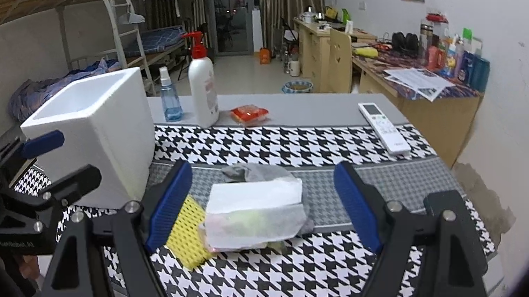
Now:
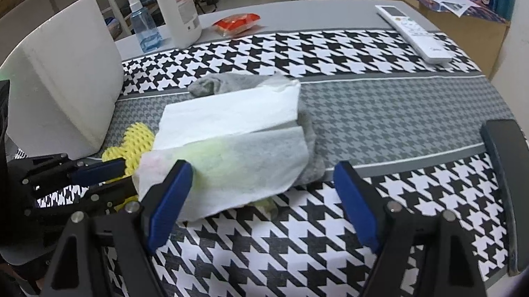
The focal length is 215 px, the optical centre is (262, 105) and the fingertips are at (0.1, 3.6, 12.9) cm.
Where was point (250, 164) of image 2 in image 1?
[275, 223]
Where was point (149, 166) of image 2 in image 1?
[214, 223]
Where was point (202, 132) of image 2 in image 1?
[244, 205]
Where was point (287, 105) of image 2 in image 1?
[296, 195]
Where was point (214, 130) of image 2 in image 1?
[253, 204]
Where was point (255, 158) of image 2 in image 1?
[278, 219]
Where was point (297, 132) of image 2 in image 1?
[300, 207]
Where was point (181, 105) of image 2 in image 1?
[226, 186]
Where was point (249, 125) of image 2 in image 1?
[275, 204]
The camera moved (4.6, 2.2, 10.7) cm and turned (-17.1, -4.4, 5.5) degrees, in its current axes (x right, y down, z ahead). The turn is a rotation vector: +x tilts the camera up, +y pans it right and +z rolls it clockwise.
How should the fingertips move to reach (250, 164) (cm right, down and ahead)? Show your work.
Same point in image 1: (275, 223)
Lens distortion: too large to triangulate
Depth by eye ≈ 12.0 cm
Right of the camera = (x - centre x) × depth / focal length = (250 - 262) × 12.0 / 215 = -0.7 cm
Down from the camera = (y - centre y) × depth / focal length = (164 - 105) × 12.0 / 215 = 3.3 cm
From the fingertips = (right, down, depth) - fingertips = (-0.7, 3.3, 12.0) - (0.1, 3.6, 12.9) = (-0.8, -0.3, -0.9) cm
Would closing now pinch that exact spot? yes
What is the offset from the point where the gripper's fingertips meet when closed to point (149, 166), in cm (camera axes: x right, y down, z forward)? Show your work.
Same point in image 1: (214, 223)
Lens distortion: too large to triangulate
Depth by eye ≈ 11.9 cm
Right of the camera ≈ -7.2 cm
Down from the camera ≈ 3.9 cm
From the fingertips = (right, down, depth) - fingertips = (-7.2, 3.9, 11.9) - (0.1, 3.6, 12.9) = (-7.3, 0.3, -1.0) cm
Would closing now pinch that exact spot? no
